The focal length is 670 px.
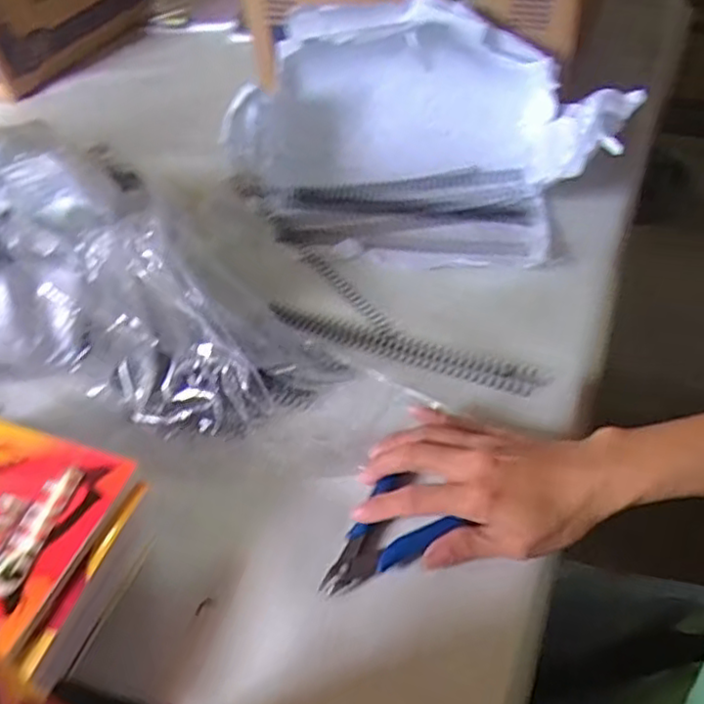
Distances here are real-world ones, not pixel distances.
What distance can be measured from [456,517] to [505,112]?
408 mm

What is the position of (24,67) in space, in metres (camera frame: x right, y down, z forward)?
(-0.399, -0.347, 0.825)

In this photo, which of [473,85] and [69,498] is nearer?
[69,498]

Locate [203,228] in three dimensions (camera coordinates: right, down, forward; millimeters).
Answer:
(-134, -112, 611)

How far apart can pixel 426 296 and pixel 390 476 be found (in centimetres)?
17.5

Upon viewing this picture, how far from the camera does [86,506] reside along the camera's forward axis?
0.379m

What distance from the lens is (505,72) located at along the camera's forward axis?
61.1 centimetres

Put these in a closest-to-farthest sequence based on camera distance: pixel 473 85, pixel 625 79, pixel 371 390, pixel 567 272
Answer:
1. pixel 371 390
2. pixel 567 272
3. pixel 473 85
4. pixel 625 79

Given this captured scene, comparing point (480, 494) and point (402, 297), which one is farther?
point (402, 297)

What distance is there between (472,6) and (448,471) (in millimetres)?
428

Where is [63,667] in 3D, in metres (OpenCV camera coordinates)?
(-0.158, 0.173, 0.373)

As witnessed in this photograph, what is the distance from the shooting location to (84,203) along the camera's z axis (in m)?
0.431

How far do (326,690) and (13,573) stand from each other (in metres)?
0.176

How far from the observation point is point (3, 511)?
38.3cm

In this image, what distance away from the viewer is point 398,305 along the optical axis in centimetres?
53.7

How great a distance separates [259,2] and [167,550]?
1.731ft

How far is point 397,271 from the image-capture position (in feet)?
1.860

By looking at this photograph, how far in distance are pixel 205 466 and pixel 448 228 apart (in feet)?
0.978

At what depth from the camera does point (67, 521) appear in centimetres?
37.4

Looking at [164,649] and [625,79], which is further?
[625,79]

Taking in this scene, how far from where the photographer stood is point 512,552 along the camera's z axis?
0.382 meters

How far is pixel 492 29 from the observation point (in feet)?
1.909

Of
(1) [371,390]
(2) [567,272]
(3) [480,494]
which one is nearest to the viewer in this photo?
(3) [480,494]
